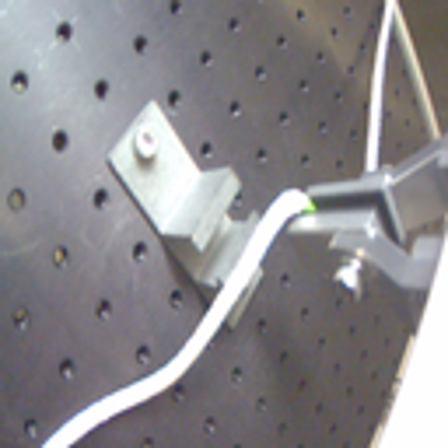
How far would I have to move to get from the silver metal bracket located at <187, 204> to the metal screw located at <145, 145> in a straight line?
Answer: 26 millimeters.
